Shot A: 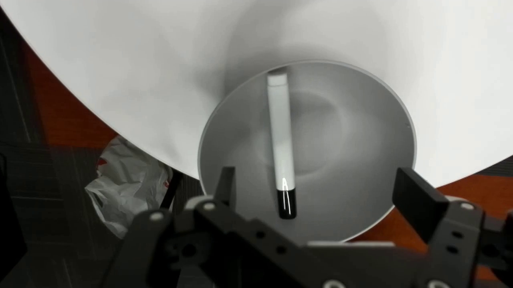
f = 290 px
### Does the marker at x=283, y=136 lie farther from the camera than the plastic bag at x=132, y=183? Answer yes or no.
no

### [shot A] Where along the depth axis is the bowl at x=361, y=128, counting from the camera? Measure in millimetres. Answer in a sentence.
The range from the camera to the bowl at x=361, y=128 is 273 mm.

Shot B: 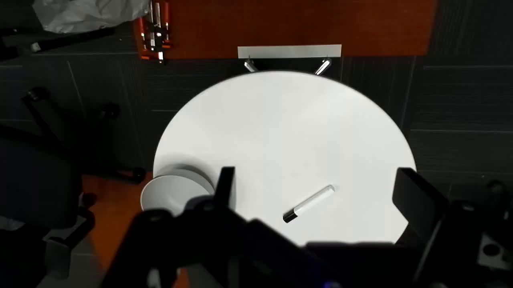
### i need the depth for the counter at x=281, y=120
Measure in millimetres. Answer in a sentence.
The camera sees the counter at x=281, y=120 at a depth of 598 mm.

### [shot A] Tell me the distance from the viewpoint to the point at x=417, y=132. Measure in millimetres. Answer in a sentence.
The distance from the camera to the point at x=417, y=132 is 300 mm.

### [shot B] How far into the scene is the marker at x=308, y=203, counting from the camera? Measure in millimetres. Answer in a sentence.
The distance between the lens and the marker at x=308, y=203 is 666 mm.

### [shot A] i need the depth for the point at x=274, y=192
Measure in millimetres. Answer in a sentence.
In camera coordinates, the point at x=274, y=192 has a depth of 301 mm.

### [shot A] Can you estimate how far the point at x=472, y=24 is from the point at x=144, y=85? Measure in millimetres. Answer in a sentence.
A straight line from the point at x=144, y=85 to the point at x=472, y=24 would be 291 mm long.

